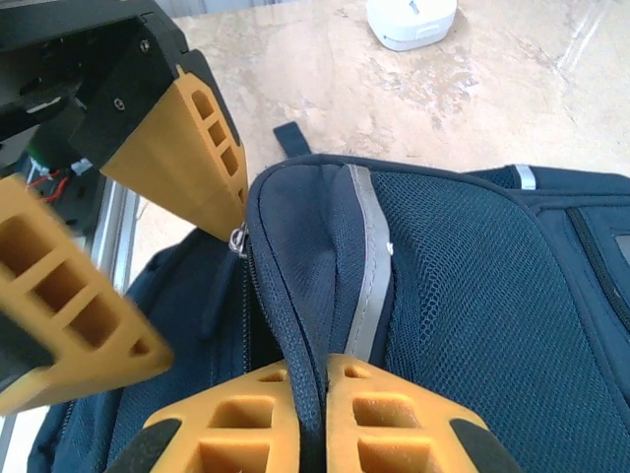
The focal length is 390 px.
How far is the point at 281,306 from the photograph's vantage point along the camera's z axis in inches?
3.20

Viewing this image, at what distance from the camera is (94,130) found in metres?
0.146

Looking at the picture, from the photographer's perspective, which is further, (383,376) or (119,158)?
(119,158)

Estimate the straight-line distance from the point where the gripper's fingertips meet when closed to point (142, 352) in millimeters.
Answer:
45

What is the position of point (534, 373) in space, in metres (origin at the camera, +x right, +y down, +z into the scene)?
(0.089, 0.056, 0.155)

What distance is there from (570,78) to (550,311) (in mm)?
365

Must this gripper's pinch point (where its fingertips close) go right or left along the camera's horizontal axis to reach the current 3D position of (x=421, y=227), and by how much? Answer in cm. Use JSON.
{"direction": "right", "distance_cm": 4.5}

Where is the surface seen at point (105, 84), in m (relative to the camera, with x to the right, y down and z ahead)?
(-0.072, -0.052, 0.134)

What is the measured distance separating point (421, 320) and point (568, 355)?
72mm

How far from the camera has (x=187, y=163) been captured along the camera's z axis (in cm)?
14.5

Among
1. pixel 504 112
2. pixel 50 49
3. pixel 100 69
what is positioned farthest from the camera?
pixel 504 112

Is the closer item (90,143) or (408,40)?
(90,143)

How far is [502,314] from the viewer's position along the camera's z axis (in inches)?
6.33

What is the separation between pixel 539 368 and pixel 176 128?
0.170 metres

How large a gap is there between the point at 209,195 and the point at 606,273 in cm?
22.1

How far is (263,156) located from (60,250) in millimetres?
312

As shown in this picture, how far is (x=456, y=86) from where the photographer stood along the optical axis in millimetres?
422

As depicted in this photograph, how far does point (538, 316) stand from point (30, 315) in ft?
0.590

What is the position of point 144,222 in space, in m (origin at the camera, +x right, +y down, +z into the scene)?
(-0.153, -0.011, 0.351)

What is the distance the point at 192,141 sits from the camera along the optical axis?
14.0 centimetres

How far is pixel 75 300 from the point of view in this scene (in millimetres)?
84

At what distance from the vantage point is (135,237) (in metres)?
0.342

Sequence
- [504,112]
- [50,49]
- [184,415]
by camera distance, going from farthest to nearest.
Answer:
1. [504,112]
2. [50,49]
3. [184,415]

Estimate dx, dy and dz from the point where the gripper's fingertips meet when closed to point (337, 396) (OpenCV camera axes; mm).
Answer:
(4, -4, -23)

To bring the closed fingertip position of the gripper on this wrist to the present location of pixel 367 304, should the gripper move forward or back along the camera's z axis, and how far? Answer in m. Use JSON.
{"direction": "forward", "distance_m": 0.032}

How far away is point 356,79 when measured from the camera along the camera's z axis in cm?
43.8
